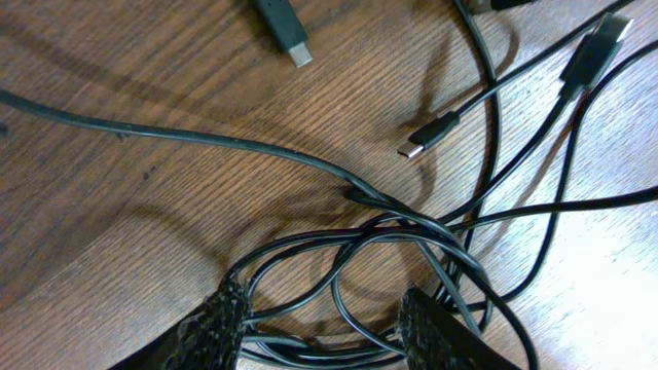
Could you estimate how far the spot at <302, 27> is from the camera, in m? 0.125 m
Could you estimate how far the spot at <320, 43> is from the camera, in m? 0.128 m
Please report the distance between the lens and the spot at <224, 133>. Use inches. 5.1 in
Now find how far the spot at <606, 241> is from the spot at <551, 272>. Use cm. 3.5 cm
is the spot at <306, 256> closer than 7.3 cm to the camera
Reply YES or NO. NO
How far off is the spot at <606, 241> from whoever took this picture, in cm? 17.8 cm
